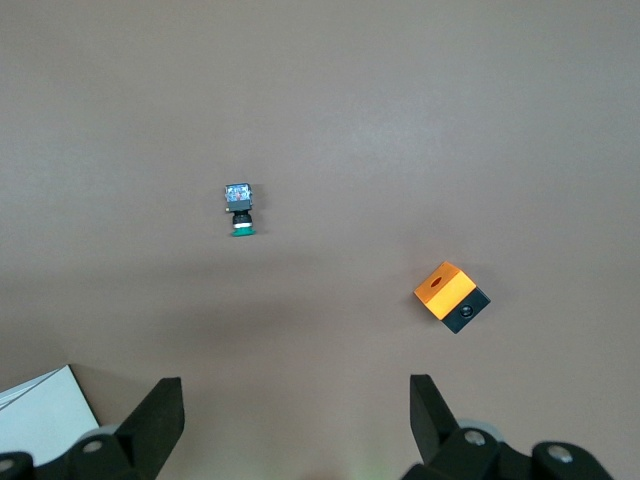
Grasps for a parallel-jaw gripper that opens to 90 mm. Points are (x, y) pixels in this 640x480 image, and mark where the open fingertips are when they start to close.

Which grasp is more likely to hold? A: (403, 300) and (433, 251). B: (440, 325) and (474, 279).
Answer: B

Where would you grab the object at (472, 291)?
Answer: [[426, 314], [472, 276]]

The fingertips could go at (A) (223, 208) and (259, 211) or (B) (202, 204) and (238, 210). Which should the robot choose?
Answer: A

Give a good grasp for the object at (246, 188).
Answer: [[224, 210], [259, 208]]

